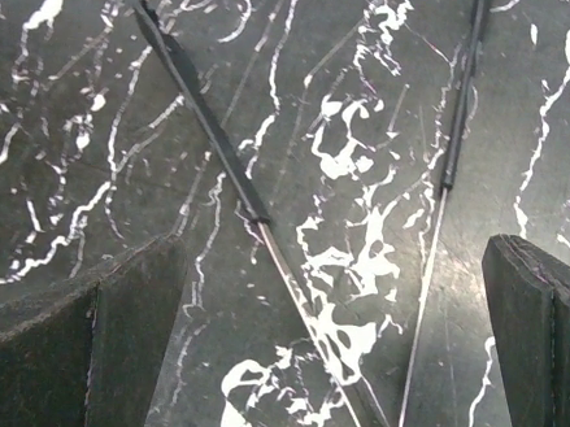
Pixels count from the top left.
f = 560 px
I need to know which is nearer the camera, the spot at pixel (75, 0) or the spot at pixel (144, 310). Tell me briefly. The spot at pixel (144, 310) is nearer the lens.
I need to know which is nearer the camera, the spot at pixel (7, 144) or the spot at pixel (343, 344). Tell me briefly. The spot at pixel (343, 344) is nearer the lens.
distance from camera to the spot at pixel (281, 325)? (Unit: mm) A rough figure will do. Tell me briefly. 265 mm.
